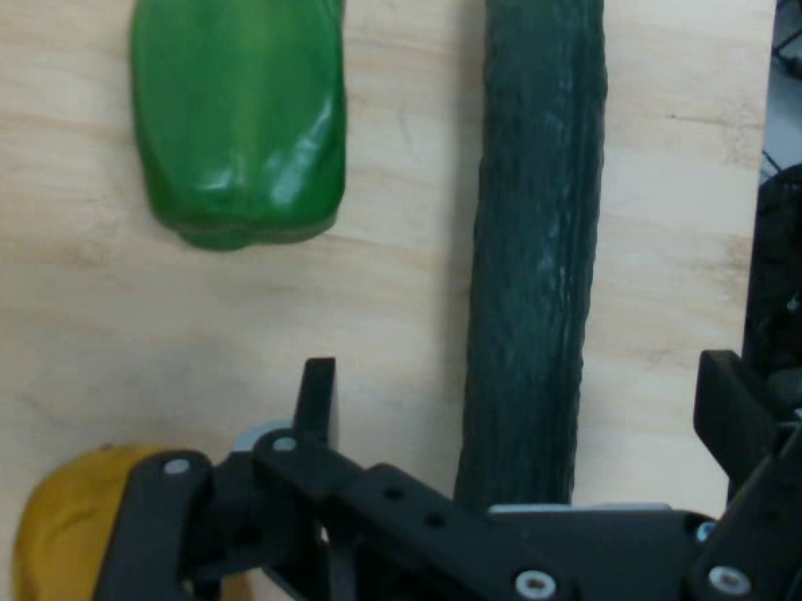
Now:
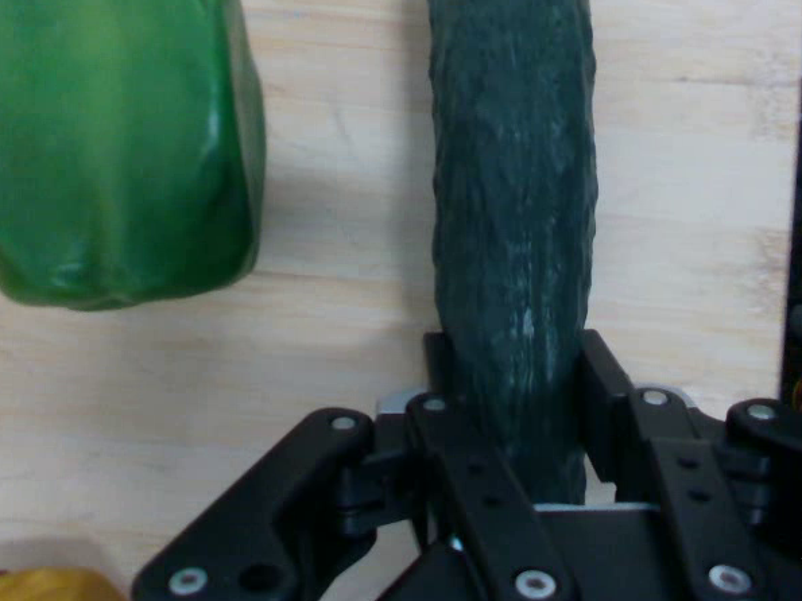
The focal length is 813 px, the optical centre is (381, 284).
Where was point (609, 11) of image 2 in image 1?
[618, 62]
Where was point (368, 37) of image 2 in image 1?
[431, 65]
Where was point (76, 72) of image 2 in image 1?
[234, 54]
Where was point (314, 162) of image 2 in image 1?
[382, 156]
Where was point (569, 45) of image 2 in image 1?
[590, 71]
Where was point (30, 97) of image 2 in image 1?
[199, 68]
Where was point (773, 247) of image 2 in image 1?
[739, 250]
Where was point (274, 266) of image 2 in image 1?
[345, 232]
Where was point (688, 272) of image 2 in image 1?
[670, 264]
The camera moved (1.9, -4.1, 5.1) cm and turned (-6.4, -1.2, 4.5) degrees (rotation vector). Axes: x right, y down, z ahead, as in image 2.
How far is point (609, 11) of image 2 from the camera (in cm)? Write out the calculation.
Same point in image 1: (618, 62)
Lens distortion: small
With the camera's turn undone = (618, 62) rotated by (6.4, 1.2, -4.5) degrees = (624, -61)
Disparity in y = -61 - 11 = -72 px
Pixels from centre = -61 - 284 = -345 px
Depth = (focal length * move down - pixels from centre * move ahead) / disparity = (813 * (-4.1) - (-345) * 5.1) / (-72) = (-3333.3 - (-1759.5)) / (-72) = -1573.8 / (-72) = 21.9 cm
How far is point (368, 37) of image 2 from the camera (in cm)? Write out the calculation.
Same point in image 1: (431, 65)
Lens distortion: small
With the camera's turn undone = (431, 65) rotated by (6.4, 1.2, -4.5) degrees = (429, -40)
Disparity in y = -40 - 37 = -77 px
Pixels from centre = -40 - 284 = -324 px
Depth = (focal length * move down - pixels from centre * move ahead) / disparity = (813 * (-4.1) - (-324) * 5.1) / (-77) = (-3333.3 - (-1652.4)) / (-77) = -1680.9 / (-77) = 21.8 cm
